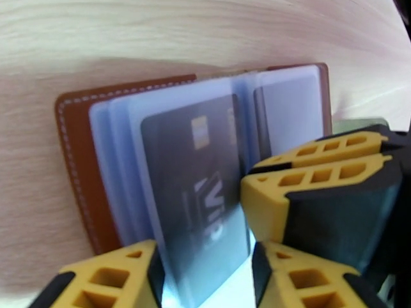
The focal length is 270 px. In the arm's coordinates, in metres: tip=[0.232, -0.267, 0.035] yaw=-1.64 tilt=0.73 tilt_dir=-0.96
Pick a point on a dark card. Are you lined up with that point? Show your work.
Dark card: pixel (196, 176)
Where the gripper would land, going straight down: (197, 243)
Gap right in the image ≈ 0.001 m
Gap up in the image ≈ 0.027 m
Image right, in the arm's axes = (cos(yaw), sin(yaw)) = (cos(-1.64), sin(-1.64)) = (-0.069, -0.998)
Image up, in the arm's axes = (-sin(yaw), cos(yaw)) = (0.998, -0.069)
Move = gap right × image right + gap up × image up = 0.001 × (-0.069, -0.998) + 0.027 × (0.998, -0.069) = (0.027, -0.003) m
Target = tip + move = (0.232, -0.267) + (0.027, -0.003) = (0.259, -0.270) m
Length of the move = √(0.027² + (-0.003)²) = 0.027 m
Lined up (within 0.02 m)? 0.027 ≥ 0.02, so no
